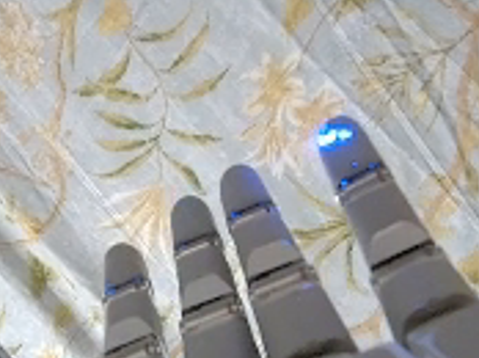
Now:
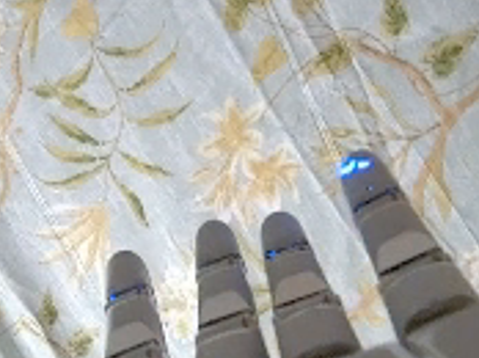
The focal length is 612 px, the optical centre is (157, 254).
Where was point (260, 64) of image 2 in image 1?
[290, 16]
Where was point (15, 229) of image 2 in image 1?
[77, 228]
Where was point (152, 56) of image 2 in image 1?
[186, 33]
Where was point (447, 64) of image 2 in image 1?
out of view
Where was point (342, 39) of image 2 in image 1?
out of view
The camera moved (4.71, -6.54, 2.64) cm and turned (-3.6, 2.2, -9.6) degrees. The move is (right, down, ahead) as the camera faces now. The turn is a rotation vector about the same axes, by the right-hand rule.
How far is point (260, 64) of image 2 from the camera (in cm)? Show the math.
Match in image 1: (290, 16)
Lens distortion: small, but non-square pixels can throw off triangulation
Depth by eye ≈ 53.8 cm
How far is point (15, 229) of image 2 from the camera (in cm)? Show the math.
Match in image 1: (77, 228)
Lens distortion: small
Without the rotation = (77, 228) rotated by (3.6, -2.2, 9.6) degrees = (61, 174)
Parallax in y = 174 - 229 = -55 px
Pixels from centre = 174 - 254 = -80 px
Depth = (focal length × move down - pixels from centre × move ahead) / parallax = (612 × (-6.54) - (-80) × 2.64) / (-55) = (-4002.48 - (-211.2)) / (-55) = -3791.28 / (-55) = 68.9 cm
